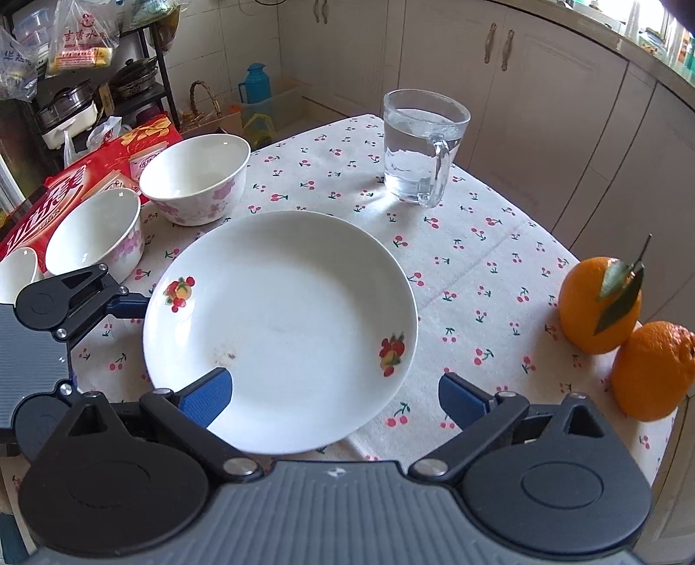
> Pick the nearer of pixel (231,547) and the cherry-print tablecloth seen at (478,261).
pixel (231,547)
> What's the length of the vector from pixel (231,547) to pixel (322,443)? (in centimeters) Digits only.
13.0
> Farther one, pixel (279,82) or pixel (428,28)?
pixel (279,82)
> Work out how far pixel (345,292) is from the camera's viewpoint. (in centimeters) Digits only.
24.5
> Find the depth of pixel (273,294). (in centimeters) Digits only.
24.7
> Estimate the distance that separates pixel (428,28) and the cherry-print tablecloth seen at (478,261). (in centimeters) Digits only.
100.8
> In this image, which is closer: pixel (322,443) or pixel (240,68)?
pixel (322,443)
